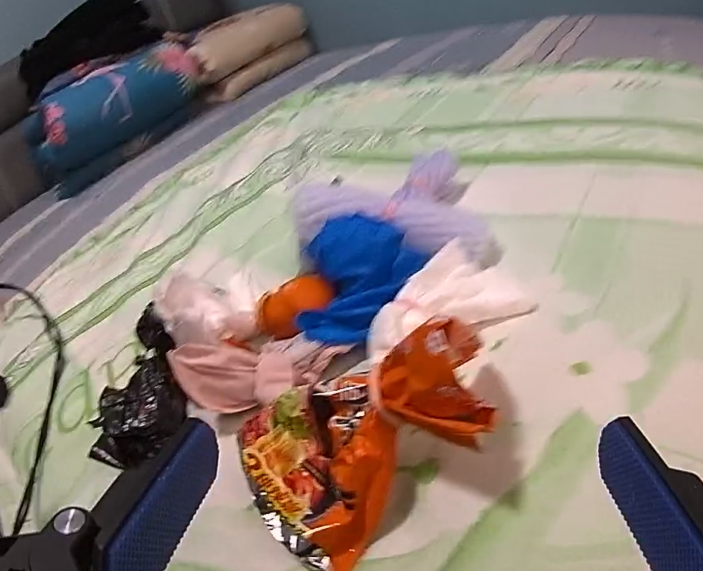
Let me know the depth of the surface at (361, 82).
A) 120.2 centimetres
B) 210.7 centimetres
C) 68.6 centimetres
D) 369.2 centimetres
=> A
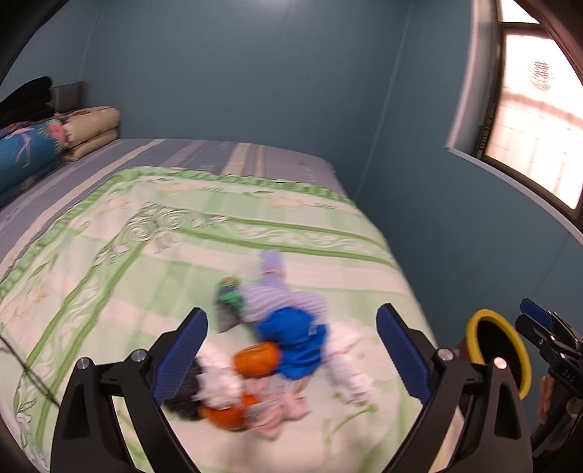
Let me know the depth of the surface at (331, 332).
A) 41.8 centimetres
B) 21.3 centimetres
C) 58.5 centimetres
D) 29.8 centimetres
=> D
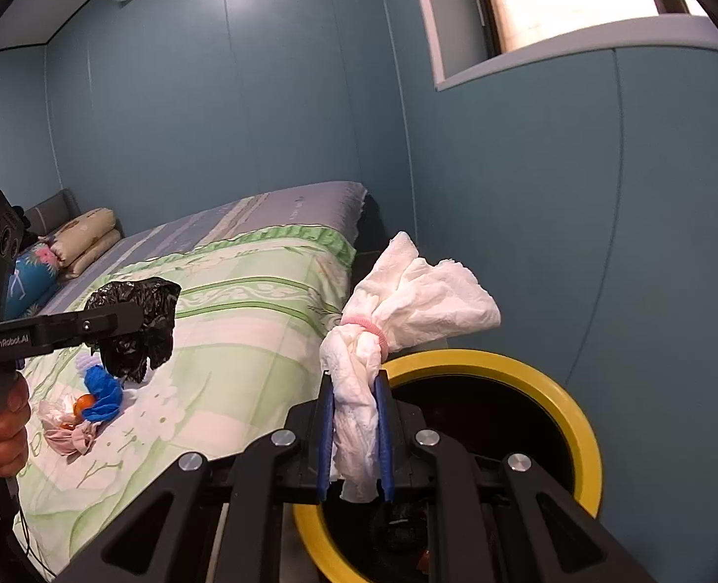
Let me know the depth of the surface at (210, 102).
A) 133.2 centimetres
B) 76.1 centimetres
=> A
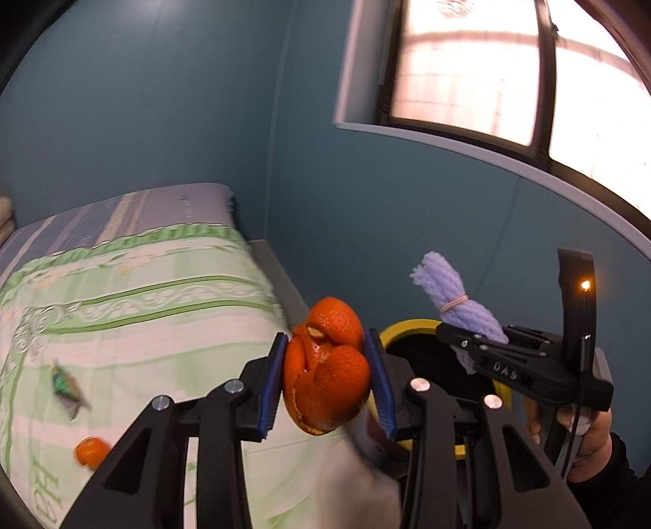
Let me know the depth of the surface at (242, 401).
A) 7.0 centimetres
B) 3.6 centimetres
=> A
